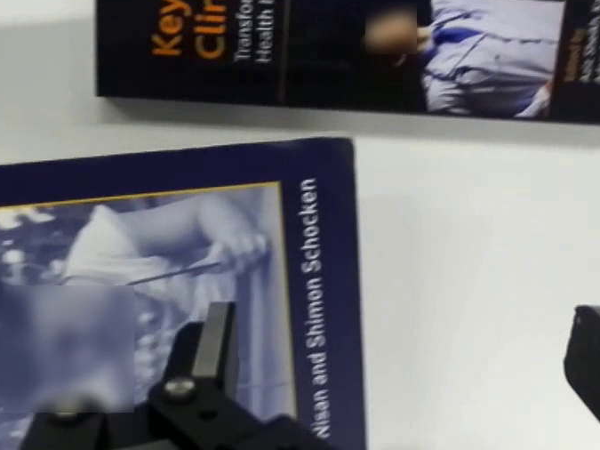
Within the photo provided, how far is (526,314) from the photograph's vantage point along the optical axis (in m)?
0.289

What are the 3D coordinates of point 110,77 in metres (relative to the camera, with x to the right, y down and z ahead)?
(-0.075, -0.058, 0.241)

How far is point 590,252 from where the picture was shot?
0.287m

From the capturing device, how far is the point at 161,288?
8.51 inches

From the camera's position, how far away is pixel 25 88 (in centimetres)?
25.0

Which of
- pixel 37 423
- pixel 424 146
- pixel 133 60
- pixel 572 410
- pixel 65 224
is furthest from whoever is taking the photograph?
pixel 572 410

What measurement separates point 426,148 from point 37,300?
0.171 meters

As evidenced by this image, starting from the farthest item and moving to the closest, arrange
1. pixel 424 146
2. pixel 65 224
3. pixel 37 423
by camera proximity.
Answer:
pixel 424 146
pixel 65 224
pixel 37 423

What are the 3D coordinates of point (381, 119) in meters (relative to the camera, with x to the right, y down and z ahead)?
(0.035, -0.045, 0.267)

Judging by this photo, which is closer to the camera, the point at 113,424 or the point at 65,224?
the point at 113,424

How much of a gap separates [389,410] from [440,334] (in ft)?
0.145

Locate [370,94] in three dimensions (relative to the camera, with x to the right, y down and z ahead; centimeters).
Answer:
(2.8, -5.3, 25.2)

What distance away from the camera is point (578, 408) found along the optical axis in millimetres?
301

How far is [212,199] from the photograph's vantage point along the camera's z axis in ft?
0.697

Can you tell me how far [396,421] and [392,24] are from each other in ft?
0.596

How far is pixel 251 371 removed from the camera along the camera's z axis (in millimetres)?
225

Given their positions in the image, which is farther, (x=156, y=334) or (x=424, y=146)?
(x=424, y=146)

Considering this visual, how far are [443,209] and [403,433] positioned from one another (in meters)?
0.111

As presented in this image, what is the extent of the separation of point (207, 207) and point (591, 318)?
12.5cm

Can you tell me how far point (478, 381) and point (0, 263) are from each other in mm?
218

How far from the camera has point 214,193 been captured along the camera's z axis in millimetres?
212

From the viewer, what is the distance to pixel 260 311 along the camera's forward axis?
0.727 ft
